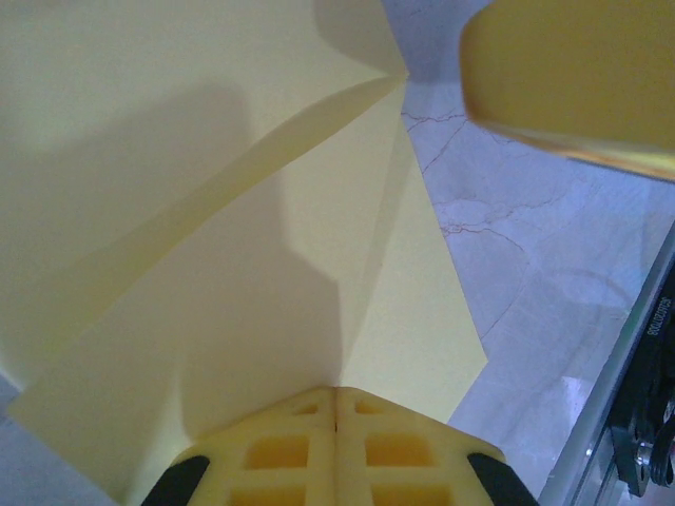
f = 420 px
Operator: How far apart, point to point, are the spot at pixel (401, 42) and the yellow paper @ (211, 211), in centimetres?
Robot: The distance is about 7.0cm.
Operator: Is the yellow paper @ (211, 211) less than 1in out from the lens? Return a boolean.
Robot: False
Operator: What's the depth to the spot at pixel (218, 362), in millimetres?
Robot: Estimated at 77mm.
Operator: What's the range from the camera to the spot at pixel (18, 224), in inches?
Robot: Approximately 2.3in.
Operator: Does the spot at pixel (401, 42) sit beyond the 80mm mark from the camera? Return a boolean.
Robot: True
